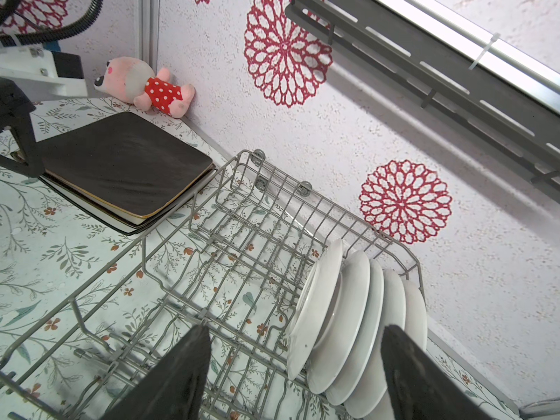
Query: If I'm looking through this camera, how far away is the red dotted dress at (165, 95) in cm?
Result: I'd say 59.5 cm.
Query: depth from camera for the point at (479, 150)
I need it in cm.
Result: The depth is 35.3 cm.
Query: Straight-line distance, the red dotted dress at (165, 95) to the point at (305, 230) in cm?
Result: About 46.2 cm apart.
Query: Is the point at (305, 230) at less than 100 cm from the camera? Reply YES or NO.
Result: YES
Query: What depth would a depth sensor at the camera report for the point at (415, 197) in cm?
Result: Roughly 43.7 cm from the viewpoint.
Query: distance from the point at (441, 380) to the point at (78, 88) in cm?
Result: Just about 43.0 cm.
